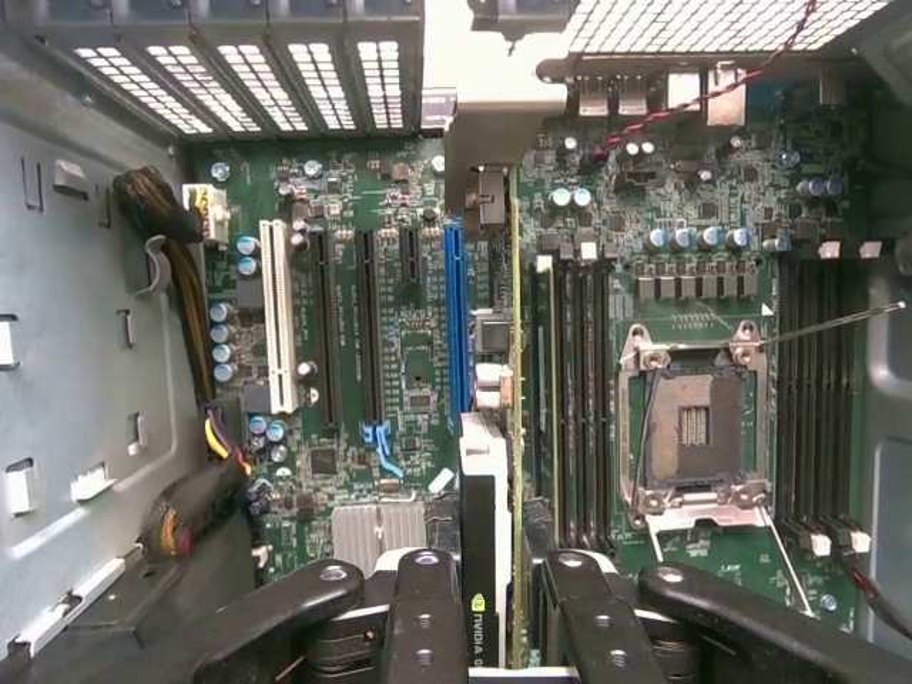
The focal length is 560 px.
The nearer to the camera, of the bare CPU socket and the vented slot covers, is the vented slot covers.
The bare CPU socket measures 49 mm across.
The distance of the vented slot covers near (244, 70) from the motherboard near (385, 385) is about 144 mm.
